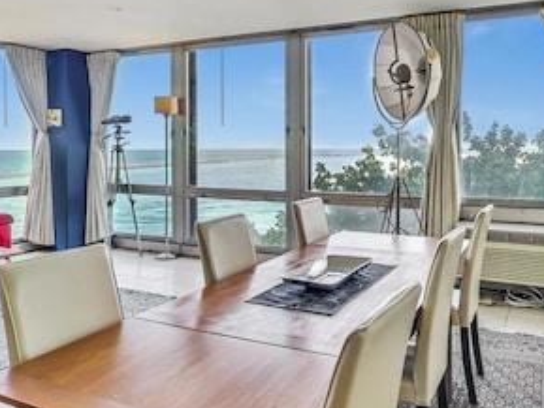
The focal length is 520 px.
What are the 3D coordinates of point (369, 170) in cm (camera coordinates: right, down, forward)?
(98, -33, 501)

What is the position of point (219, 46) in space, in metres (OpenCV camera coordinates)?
(-0.54, -1.74, 5.78)

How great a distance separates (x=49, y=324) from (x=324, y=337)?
80 cm

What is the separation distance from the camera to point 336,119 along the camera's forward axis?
5173mm

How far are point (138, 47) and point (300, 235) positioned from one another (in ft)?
13.5

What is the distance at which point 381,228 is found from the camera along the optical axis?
16.1 feet

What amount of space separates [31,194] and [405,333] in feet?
20.1

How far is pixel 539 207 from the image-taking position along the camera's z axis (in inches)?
163

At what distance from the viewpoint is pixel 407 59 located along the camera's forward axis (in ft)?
12.0

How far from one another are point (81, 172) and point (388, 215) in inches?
154

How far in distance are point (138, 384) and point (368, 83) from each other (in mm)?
4187

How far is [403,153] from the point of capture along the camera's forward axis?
4.78 metres

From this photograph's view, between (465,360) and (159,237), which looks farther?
(159,237)

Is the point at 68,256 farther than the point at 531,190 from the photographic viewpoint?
No

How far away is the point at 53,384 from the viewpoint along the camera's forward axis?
1327 millimetres

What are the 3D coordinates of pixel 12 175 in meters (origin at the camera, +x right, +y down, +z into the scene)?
(-3.02, -0.34, 6.53)

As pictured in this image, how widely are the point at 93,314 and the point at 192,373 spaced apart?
522mm

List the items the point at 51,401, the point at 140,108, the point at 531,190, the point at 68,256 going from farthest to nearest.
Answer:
the point at 140,108, the point at 531,190, the point at 68,256, the point at 51,401

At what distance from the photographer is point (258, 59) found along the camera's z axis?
5.64m

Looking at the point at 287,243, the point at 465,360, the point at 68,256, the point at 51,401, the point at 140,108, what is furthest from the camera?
the point at 140,108

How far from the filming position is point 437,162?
4337 millimetres

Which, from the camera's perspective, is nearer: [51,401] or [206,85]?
[51,401]

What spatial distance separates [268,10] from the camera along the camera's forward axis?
449 centimetres
